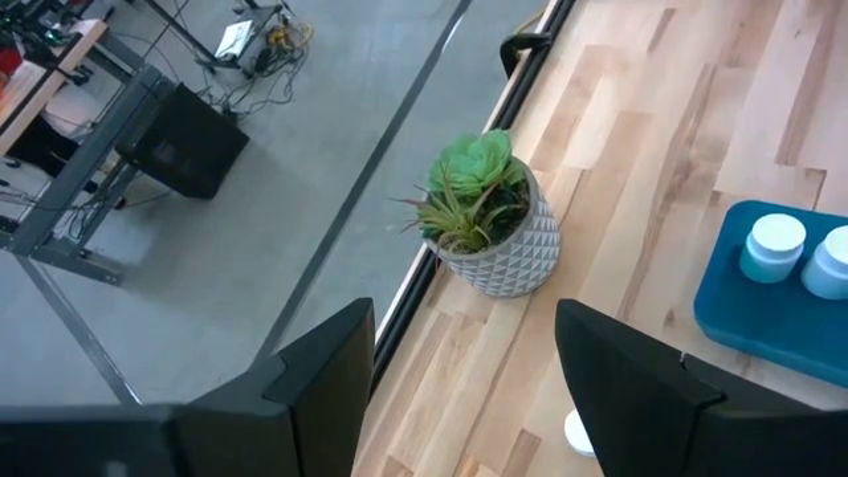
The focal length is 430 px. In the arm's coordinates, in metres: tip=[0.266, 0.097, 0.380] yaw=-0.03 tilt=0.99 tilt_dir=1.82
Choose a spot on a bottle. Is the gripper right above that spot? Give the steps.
Bottle: pixel (775, 239)
Spot straight below the gripper: (601, 468)
Error right in the image ~ 0.182 m
Error up in the image ~ 0.156 m
Image right, in the arm's axes = (cos(yaw), sin(yaw)) = (cos(-0.03), sin(-0.03)) = (1.000, -0.030)
Image up, in the arm's axes = (-sin(yaw), cos(yaw)) = (0.030, 1.000)
Move = error right * image right + error up * image up = 0.182 * (1.000, -0.030) + 0.156 * (0.030, 1.000) = (0.187, 0.151) m
Target = tip + move = (0.266, 0.097) + (0.187, 0.151) = (0.453, 0.248) m
Distance to move = sqrt(0.187**2 + 0.151**2) = 0.240 m
Lined up (within 0.02 m)? 0.240 >= 0.02, so no
